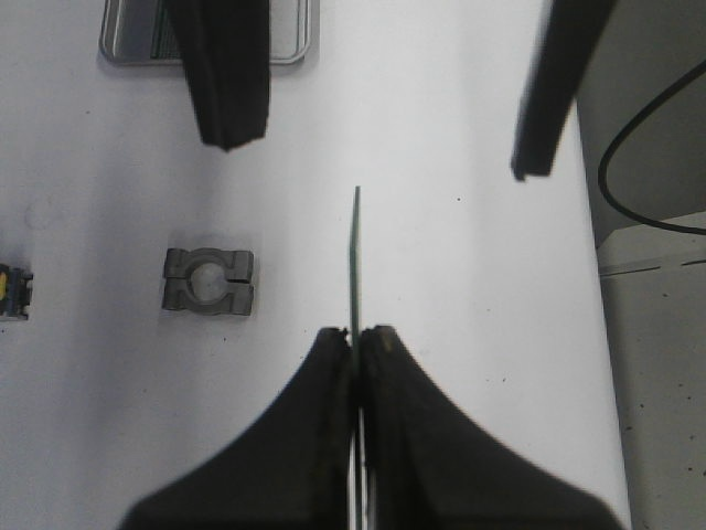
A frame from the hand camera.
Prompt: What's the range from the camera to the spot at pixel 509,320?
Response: Roughly 12.9 inches.

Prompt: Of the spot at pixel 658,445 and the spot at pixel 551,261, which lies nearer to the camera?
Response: Closer: the spot at pixel 551,261

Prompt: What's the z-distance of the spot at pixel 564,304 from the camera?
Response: Roughly 13.0 inches from the viewpoint.

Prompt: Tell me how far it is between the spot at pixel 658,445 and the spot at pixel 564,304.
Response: Close to 18.4 inches.

